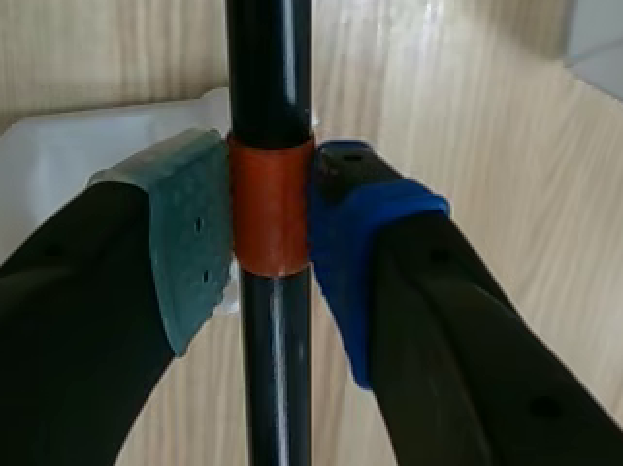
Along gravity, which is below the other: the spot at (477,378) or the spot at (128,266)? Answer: The spot at (128,266)
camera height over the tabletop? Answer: 0.187 m
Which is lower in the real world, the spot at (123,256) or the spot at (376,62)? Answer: The spot at (376,62)
